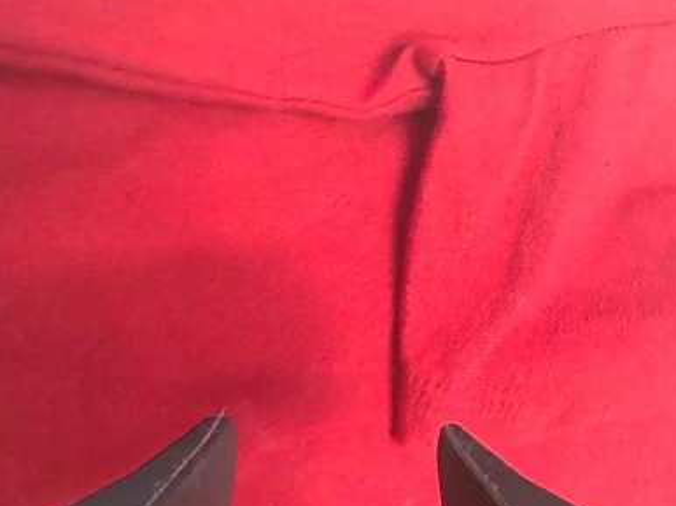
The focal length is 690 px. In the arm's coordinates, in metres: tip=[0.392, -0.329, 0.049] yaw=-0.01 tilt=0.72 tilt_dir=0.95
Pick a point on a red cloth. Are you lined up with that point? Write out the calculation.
Red cloth: at (563, 191)
Going straight down, the gripper lands at: (282, 397)
Offset right in the image ≈ 0.079 m
Offset up in the image ≈ 0.049 m
Image right, in the arm's axes = (cos(yaw), sin(yaw)) = (cos(-0.01), sin(-0.01)) = (1.000, -0.010)
Image up, in the arm's axes = (-sin(yaw), cos(yaw)) = (0.010, 1.000)
Move = offset right · image right + offset up · image up = 0.079 · (1.000, -0.010) + 0.049 · (0.010, 1.000) = (0.079, 0.048) m
Goal = tip + move = (0.392, -0.329) + (0.079, 0.048) = (0.471, -0.281) m
Distance to move = √(0.079² + 0.048²) = 0.092 m
Lined up (within 0.02 m)? 0.092 ≥ 0.02, so no
